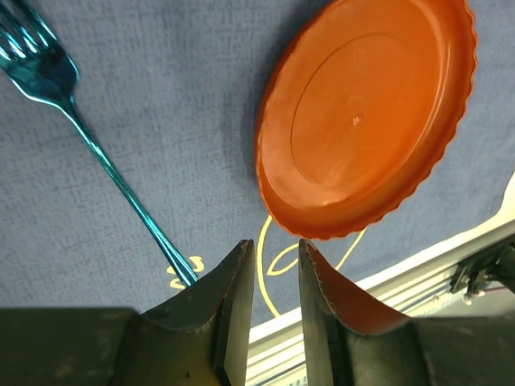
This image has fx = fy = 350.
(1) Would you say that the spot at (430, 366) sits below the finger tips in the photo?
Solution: Yes
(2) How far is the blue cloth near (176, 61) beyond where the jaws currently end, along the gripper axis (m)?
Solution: 0.073m
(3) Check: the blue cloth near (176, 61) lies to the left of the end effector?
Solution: Yes
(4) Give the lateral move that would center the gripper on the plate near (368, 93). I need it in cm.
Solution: Right: 6.0cm
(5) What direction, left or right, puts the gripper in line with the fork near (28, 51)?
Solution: Left
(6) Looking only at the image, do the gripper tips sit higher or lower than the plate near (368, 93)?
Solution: Lower
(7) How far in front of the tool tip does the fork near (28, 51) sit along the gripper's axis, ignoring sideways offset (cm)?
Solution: 4.9cm
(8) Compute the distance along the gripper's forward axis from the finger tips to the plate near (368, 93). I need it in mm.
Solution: 120mm
